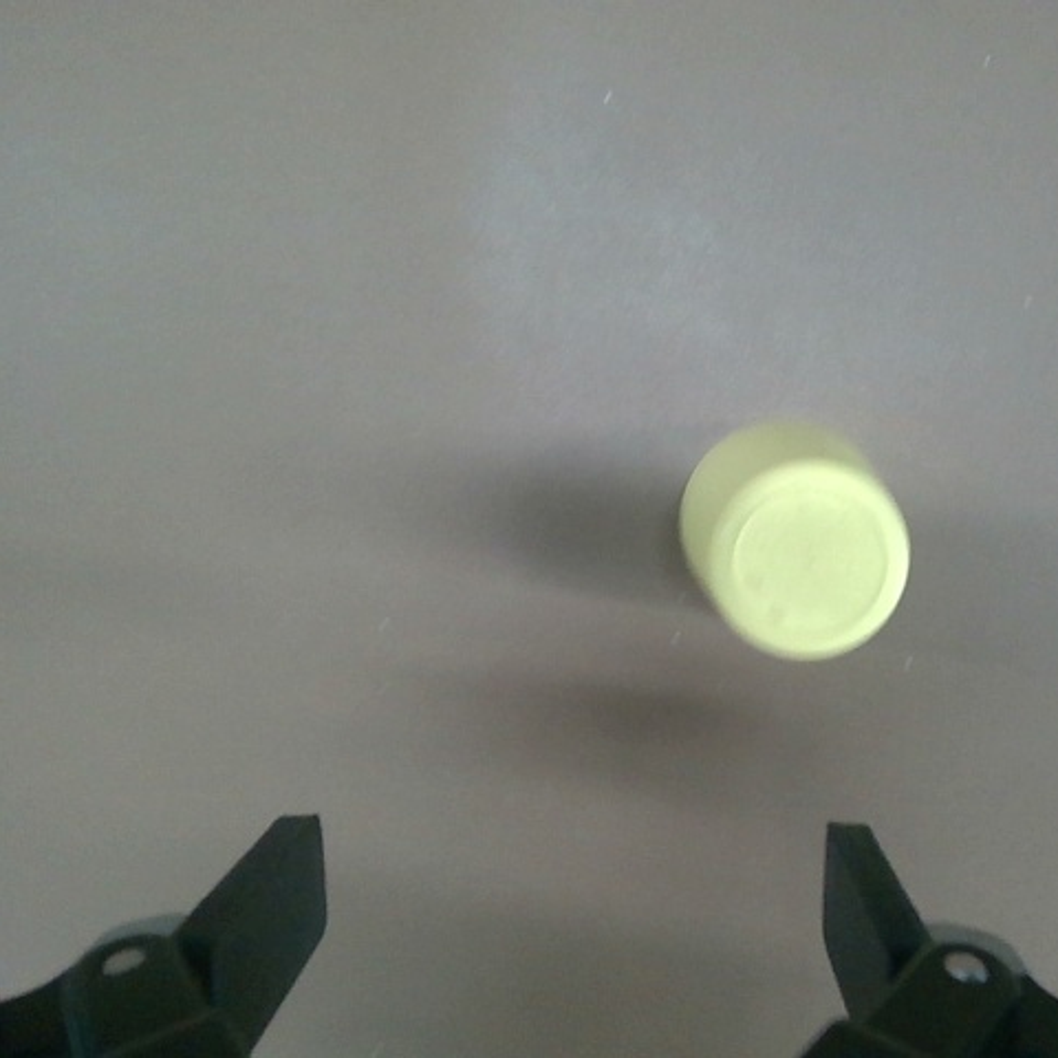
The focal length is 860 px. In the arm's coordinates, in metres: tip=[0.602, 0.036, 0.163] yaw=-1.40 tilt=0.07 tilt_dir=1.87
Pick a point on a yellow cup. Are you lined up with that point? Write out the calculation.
Yellow cup: at (796, 549)
Going straight down, the gripper lands at: (633, 634)
Gap right in the image ≈ 0.050 m
Gap up in the image ≈ 0.045 m
Image right, in the arm's axes = (cos(yaw), sin(yaw)) = (cos(-1.40), sin(-1.40)) = (0.170, -0.985)
Image up, in the arm's axes = (-sin(yaw), cos(yaw)) = (0.985, 0.170)
Move = gap right × image right + gap up × image up = 0.050 × (0.170, -0.985) + 0.045 × (0.985, 0.170) = (0.053, -0.042) m
Target = tip + move = (0.602, 0.036) + (0.053, -0.042) = (0.655, -0.006) m
Distance to move = √(0.053² + (-0.042)²) = 0.068 m
Lined up (within 0.02 m)? 0.068 ≥ 0.02, so no
